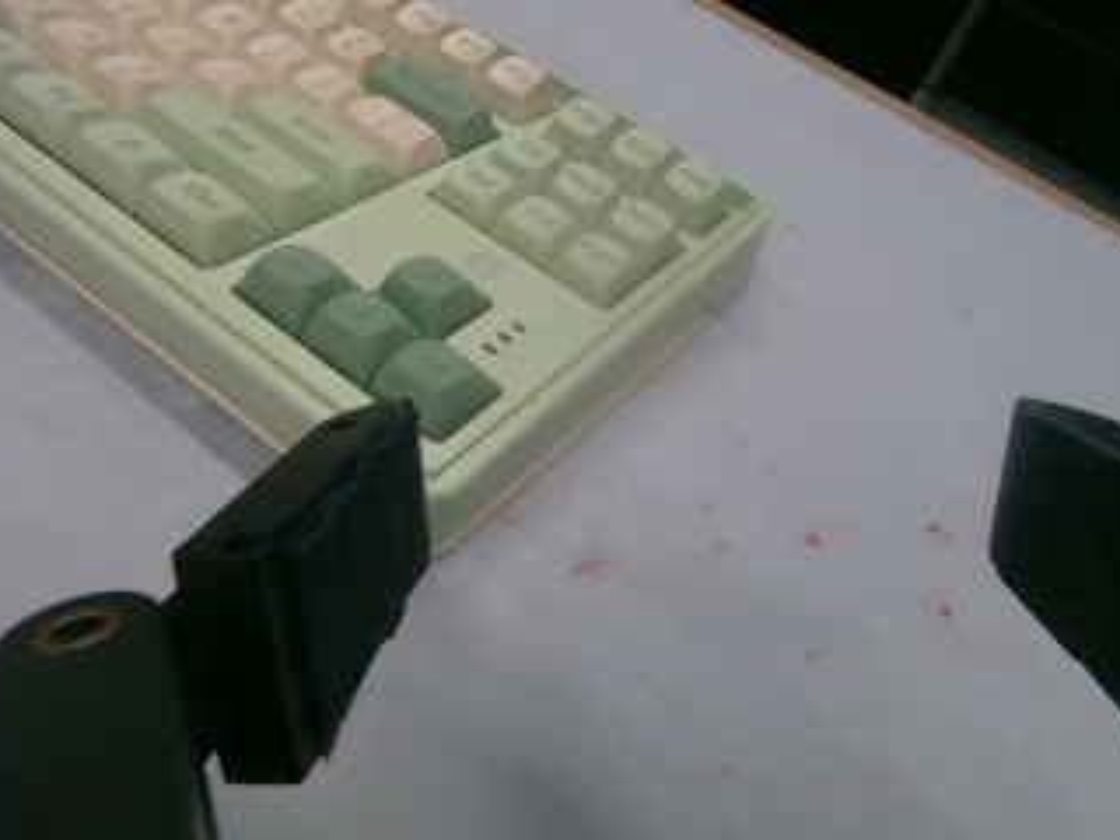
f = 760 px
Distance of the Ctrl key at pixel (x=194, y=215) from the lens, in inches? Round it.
6
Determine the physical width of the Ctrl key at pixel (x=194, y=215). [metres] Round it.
0.02
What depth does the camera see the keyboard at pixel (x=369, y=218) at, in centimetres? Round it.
18
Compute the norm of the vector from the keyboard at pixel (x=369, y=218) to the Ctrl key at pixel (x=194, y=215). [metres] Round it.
0.04
